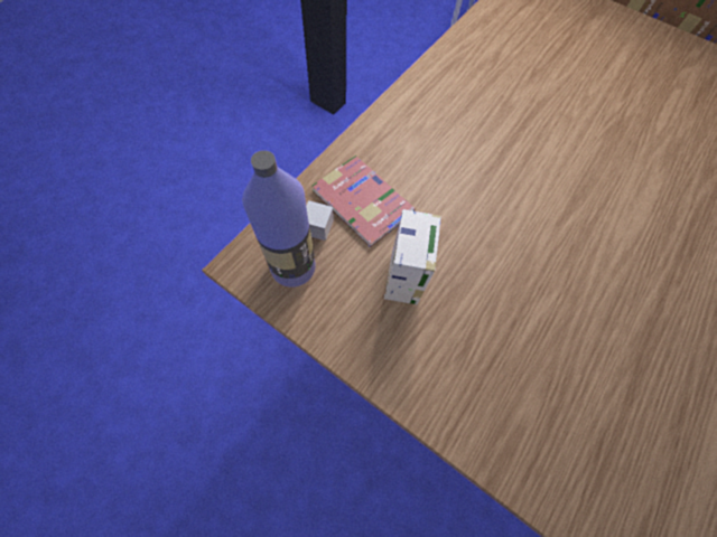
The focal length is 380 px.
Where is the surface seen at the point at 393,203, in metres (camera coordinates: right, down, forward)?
(0.074, -0.138, 0.807)

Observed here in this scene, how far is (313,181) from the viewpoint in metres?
0.844

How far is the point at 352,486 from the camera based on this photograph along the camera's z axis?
4.362 ft

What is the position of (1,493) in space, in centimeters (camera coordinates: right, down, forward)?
(-119.4, 75.5, 128.5)

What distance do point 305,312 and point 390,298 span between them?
16.2 centimetres

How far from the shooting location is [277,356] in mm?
1507

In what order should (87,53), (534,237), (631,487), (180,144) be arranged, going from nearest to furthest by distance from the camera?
(631,487)
(534,237)
(180,144)
(87,53)

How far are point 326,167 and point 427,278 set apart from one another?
1.282ft

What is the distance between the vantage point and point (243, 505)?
1295 mm

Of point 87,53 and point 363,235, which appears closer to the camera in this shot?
point 363,235

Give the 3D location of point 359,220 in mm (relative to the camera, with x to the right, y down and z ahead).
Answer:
(1, -97, 786)

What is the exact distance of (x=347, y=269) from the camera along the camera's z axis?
29.86 inches

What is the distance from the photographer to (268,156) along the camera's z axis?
0.477 m

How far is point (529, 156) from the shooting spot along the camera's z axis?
0.896 m

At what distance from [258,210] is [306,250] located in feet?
0.467

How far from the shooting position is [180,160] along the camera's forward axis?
189.2 centimetres

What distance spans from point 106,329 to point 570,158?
1.700 metres

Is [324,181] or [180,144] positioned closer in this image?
[324,181]

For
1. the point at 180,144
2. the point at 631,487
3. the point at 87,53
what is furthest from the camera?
the point at 87,53

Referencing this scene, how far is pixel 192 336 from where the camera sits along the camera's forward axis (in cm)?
152.9

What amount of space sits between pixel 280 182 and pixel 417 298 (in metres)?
0.333

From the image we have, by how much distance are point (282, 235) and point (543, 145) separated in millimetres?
696
